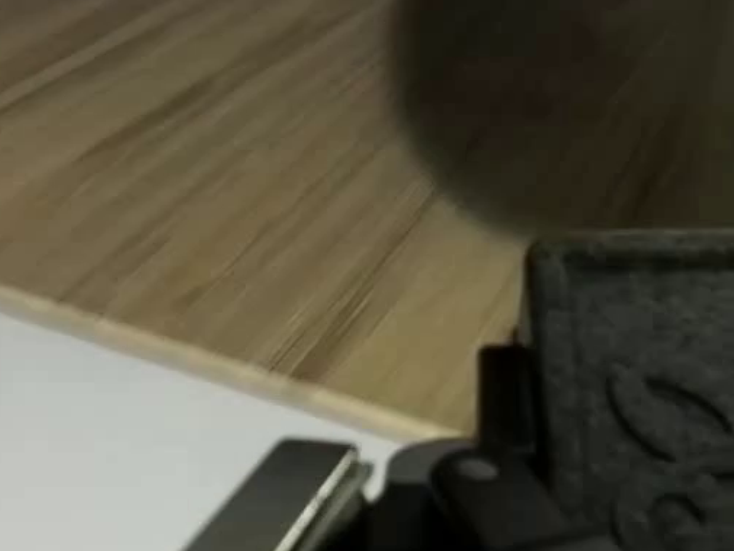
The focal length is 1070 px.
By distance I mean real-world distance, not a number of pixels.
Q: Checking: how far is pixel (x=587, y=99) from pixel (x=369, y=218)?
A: roughly 21.3 centimetres
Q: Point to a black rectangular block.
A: (x=731, y=447)
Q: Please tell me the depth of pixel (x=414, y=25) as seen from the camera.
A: The depth is 73.2 centimetres.
